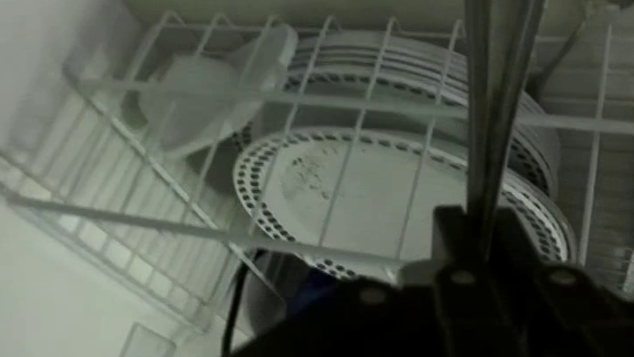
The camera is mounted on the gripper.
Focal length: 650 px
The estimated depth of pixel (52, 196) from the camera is 51.0 centimeters.
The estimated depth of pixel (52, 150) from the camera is 50.6 centimeters.
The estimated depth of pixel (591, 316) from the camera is 11.0 centimeters.
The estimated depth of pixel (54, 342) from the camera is 52.4 centimeters.
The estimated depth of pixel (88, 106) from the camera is 53.0 centimeters.
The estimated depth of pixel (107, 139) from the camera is 55.2 centimeters.
